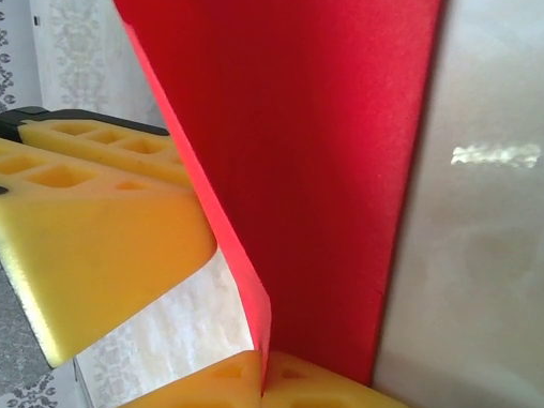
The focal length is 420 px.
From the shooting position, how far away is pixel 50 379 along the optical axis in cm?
63.9

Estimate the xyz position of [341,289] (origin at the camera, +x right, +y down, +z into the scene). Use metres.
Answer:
(0.012, 0.015, 0.075)

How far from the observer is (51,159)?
0.089m

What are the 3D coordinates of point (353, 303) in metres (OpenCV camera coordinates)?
(0.014, 0.017, 0.074)

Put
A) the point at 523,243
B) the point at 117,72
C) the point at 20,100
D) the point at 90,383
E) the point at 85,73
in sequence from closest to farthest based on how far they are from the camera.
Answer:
the point at 523,243
the point at 117,72
the point at 85,73
the point at 90,383
the point at 20,100

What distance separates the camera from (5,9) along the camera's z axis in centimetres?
57.6

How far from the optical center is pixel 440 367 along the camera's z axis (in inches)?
2.45

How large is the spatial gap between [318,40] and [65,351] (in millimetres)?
67

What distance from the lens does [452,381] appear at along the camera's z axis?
6.1cm

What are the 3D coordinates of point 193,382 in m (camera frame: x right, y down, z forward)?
(-0.014, 0.032, 0.074)

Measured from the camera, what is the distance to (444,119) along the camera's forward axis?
0.188 ft

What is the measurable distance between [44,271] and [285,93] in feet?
0.167

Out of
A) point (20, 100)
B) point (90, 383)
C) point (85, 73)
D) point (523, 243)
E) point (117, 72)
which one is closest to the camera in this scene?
point (523, 243)

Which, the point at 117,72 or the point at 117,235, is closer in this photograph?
the point at 117,235

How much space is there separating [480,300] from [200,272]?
10.0 centimetres

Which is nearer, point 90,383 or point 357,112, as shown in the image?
point 357,112

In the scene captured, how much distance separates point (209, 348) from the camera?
0.141m

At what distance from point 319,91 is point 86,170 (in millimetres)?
50

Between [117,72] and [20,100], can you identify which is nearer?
[117,72]

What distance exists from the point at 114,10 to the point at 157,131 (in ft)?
0.372

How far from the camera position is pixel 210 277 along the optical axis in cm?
13.3

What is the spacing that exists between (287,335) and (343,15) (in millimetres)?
61

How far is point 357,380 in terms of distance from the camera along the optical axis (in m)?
0.076
